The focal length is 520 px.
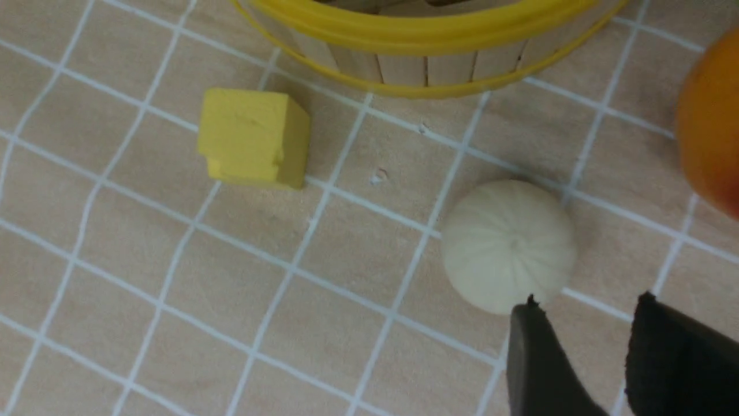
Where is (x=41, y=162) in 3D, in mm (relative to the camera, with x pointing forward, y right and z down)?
(255, -164, -27)

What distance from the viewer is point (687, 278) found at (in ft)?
0.704

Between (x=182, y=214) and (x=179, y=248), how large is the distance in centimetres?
1.6

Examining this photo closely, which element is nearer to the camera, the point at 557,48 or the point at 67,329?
the point at 557,48

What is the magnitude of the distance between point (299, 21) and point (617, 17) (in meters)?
0.140

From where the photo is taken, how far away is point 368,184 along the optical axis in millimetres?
234

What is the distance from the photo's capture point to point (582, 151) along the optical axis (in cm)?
22.5

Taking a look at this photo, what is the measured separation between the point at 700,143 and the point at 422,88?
0.104 m

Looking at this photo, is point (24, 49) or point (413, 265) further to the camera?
point (24, 49)

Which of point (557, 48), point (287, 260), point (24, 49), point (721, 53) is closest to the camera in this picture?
point (721, 53)

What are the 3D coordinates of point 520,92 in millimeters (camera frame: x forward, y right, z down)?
(231, 61, -55)

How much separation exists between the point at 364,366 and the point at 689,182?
0.148 m

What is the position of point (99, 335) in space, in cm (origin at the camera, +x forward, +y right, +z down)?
(24.3, -13.0, 5.5)

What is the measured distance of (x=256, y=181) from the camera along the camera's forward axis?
21.1cm

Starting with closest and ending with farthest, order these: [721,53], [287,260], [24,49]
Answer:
[721,53]
[287,260]
[24,49]

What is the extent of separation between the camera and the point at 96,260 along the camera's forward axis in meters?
0.246

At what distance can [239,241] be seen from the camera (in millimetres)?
239

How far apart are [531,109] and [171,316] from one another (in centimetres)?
18.6

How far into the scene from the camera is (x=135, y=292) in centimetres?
24.2

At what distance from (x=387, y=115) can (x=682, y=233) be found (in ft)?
0.436

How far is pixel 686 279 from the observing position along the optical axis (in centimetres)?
21.4

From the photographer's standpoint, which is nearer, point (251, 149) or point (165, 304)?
point (251, 149)

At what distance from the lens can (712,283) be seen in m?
0.213
